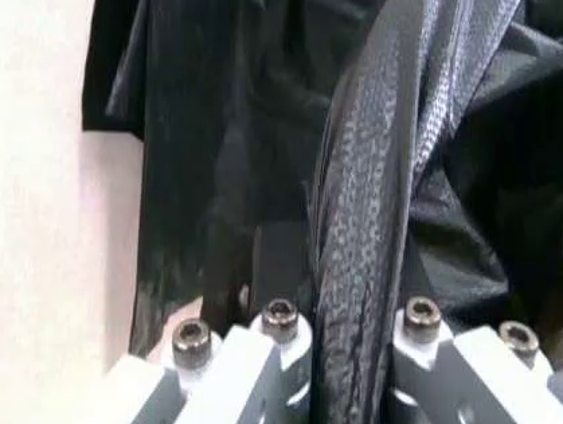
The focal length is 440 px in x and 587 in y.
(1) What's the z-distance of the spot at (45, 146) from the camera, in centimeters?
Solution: It's 31 centimeters away.
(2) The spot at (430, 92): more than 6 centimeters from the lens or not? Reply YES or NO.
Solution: YES
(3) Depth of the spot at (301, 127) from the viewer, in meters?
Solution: 0.37 meters, roughly.
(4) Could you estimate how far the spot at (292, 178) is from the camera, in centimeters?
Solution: Estimated at 38 centimeters.
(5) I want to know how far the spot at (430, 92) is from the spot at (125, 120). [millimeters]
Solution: Around 239 millimeters, point to point.
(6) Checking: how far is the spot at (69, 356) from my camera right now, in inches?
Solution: Estimated at 14 inches.
